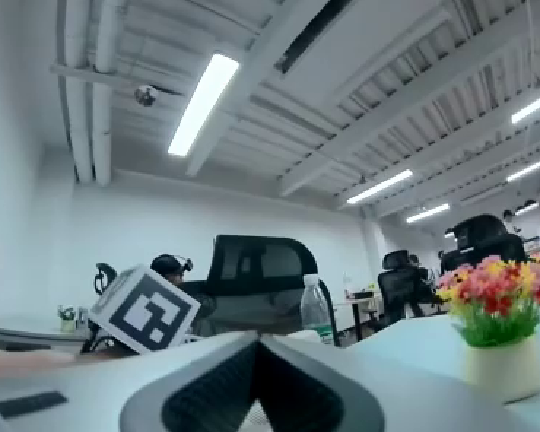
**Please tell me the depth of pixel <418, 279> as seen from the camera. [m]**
2.051 m.

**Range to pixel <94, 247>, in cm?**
214.3 cm.

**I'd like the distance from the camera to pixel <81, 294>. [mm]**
1901 mm.

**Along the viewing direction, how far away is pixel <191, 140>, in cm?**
195.5 cm.

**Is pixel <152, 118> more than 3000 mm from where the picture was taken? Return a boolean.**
False

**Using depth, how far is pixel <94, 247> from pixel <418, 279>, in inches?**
143.9 in.

